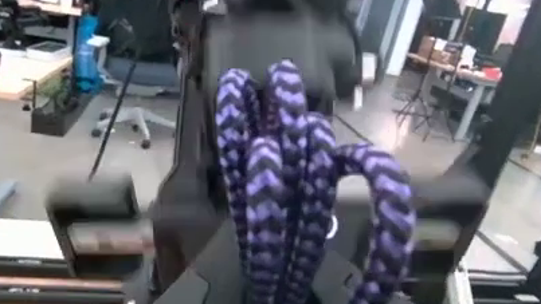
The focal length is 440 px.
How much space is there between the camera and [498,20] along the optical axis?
5.093 meters

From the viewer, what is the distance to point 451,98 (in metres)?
5.366

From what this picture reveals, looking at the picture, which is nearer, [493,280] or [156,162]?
[493,280]

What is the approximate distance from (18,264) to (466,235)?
1.707 feet

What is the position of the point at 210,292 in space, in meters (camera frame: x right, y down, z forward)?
(-0.009, 0.022, 0.066)

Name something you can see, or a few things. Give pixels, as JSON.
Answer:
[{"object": "purple cable", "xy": [291, 186]}]

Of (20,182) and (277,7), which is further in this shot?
(20,182)

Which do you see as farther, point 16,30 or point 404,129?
point 404,129

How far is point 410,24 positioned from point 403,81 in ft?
2.080

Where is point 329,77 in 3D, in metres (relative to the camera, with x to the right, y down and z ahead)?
(0.023, -0.030, 0.181)

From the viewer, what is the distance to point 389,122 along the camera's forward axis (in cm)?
522.4

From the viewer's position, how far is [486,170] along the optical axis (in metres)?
0.561

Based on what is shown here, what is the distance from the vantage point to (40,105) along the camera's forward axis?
62.79 inches

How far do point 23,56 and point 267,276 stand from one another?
2.037m

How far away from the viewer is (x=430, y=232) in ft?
0.666

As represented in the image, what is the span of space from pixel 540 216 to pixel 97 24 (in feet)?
12.971

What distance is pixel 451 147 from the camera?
197.50 inches

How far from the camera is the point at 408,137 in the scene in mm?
5011
